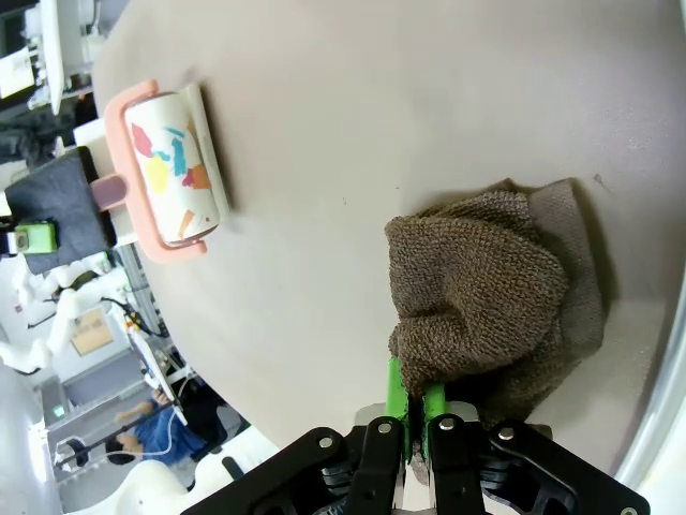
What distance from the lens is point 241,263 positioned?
12.71 inches

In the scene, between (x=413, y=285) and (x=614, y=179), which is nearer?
(x=614, y=179)

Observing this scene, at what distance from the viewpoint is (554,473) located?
0.234 feet

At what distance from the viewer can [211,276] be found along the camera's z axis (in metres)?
0.392

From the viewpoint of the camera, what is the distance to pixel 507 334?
11.1 centimetres

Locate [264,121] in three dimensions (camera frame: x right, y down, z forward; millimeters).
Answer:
(-43, -88, 221)

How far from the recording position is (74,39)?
3.200 feet

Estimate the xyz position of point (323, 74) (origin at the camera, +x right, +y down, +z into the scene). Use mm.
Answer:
(-6, -93, 171)

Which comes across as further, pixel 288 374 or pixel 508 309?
pixel 288 374

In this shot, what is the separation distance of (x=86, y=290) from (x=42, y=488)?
9.310ft

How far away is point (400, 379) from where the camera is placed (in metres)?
0.125

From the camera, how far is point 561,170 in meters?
0.112

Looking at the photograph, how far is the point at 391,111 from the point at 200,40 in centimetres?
17.4

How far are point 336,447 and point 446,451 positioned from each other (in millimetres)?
27

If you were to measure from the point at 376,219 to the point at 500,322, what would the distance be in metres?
0.090

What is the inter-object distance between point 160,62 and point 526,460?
1.249ft

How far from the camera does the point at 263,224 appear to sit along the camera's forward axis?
0.268 m

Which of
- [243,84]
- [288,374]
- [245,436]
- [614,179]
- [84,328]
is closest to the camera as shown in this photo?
[614,179]

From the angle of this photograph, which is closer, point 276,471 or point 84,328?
point 276,471

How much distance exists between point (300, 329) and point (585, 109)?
23.9 cm

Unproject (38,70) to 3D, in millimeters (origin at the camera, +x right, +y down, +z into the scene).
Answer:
(-3258, -2169, 2945)

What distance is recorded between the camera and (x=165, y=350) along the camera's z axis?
2.060 meters

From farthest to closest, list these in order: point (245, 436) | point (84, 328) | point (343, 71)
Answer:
point (84, 328) → point (245, 436) → point (343, 71)
